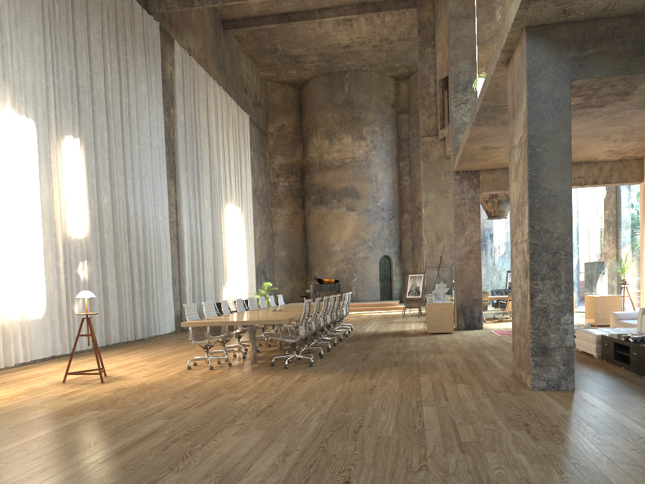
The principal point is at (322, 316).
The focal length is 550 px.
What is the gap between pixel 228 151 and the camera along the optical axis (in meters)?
21.1

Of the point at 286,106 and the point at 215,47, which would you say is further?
the point at 286,106

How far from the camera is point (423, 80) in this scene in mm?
20159

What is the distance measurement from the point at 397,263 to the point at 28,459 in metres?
25.2

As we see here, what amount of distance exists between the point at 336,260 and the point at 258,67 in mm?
9765

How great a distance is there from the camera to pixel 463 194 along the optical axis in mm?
13404

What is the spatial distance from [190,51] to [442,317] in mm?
12398

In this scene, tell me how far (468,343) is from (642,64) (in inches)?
236

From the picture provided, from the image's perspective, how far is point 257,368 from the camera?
27.8ft

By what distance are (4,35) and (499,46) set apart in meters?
8.19

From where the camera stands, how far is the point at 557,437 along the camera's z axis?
4.24m

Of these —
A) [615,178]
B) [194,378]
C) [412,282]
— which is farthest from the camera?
[412,282]

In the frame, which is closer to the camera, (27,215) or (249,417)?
(249,417)

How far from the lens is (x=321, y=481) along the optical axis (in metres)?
3.48

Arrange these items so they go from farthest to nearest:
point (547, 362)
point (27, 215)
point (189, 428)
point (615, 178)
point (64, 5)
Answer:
point (615, 178), point (64, 5), point (27, 215), point (547, 362), point (189, 428)

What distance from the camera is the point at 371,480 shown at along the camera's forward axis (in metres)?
3.46

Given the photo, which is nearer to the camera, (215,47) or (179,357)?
(179,357)

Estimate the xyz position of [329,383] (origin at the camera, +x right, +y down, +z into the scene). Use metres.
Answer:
(0.09, 0.83, 6.93)

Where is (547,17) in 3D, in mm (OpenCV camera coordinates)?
(2281, -3035, 5623)

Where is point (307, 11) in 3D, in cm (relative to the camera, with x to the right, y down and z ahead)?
(-58, -1147, 2081)

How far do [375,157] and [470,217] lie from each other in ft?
48.9

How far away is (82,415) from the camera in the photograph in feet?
18.5

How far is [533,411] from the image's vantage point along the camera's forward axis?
5089 mm
